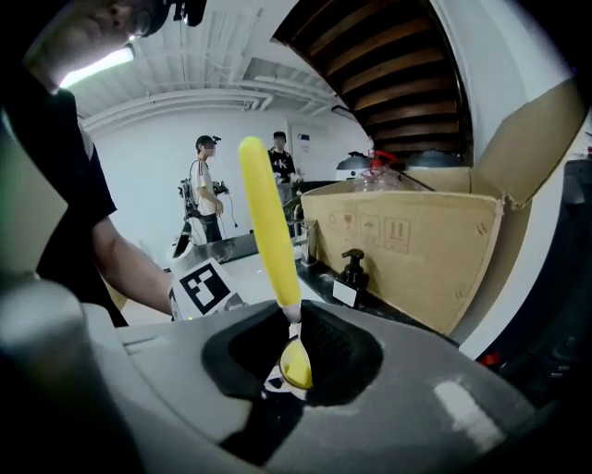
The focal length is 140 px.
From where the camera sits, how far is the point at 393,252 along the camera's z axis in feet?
0.81

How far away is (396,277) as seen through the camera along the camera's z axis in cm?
26.0

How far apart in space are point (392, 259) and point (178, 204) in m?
2.70

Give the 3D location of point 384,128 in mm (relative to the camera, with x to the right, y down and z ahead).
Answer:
(1213, -1426, 1475)

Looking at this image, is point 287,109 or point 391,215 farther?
point 287,109

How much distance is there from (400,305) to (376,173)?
1.881 feet

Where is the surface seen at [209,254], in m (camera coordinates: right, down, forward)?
(-0.459, 0.119, 0.666)

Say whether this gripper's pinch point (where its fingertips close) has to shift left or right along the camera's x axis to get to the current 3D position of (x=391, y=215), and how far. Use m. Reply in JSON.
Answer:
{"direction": "right", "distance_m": 0.182}

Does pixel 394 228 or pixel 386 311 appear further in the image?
pixel 386 311

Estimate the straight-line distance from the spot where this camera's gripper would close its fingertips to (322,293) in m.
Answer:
0.30

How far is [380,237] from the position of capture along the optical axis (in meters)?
0.27

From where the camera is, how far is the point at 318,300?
36.5 centimetres

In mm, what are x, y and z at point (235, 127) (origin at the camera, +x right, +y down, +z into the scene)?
(-1023, -1754, 1920)

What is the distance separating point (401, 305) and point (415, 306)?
3.7 centimetres

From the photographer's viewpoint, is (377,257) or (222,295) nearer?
(222,295)

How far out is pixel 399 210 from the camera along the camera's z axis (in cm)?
21.2

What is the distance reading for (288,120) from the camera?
2.25m

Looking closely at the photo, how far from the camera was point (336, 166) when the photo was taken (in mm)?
2910

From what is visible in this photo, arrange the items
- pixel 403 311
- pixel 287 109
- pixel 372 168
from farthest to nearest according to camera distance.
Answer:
1. pixel 287 109
2. pixel 372 168
3. pixel 403 311

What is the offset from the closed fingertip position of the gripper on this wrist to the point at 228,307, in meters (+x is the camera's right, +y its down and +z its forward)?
(-0.081, 0.046, 0.052)

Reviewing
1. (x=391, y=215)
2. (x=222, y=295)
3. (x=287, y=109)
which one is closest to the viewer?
(x=222, y=295)

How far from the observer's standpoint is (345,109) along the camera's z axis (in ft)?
6.47

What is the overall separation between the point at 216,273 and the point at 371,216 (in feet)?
0.97

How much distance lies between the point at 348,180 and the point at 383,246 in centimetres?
51.2

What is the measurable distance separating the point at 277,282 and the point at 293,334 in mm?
253

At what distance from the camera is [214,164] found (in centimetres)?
195.9

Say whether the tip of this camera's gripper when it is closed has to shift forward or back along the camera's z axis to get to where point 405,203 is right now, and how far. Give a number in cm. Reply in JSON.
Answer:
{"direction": "forward", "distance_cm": 9.0}
